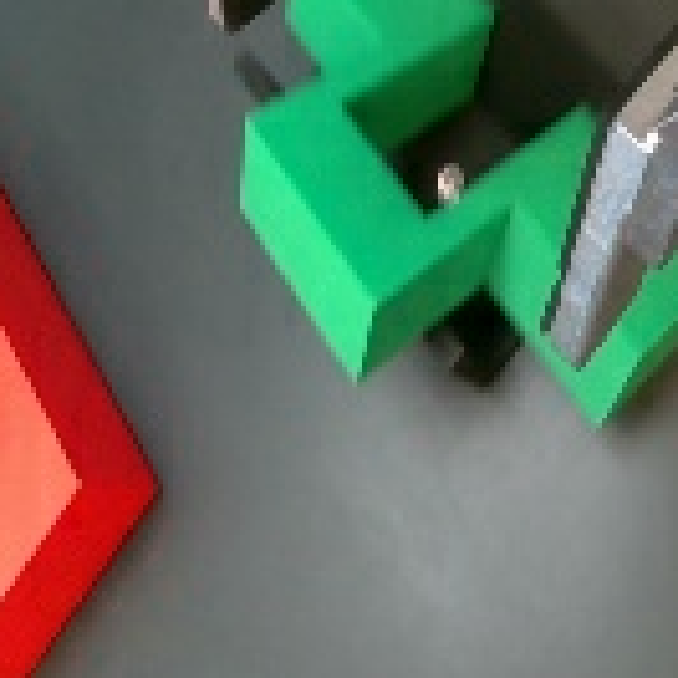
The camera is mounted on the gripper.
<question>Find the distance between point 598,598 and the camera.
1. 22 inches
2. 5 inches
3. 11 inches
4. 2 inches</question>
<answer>3</answer>
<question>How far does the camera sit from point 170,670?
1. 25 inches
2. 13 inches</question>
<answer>2</answer>
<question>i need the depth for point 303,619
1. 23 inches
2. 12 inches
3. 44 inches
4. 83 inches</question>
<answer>2</answer>
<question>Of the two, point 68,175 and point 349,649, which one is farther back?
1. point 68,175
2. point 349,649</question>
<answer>1</answer>
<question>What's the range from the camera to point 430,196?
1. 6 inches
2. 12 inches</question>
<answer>2</answer>
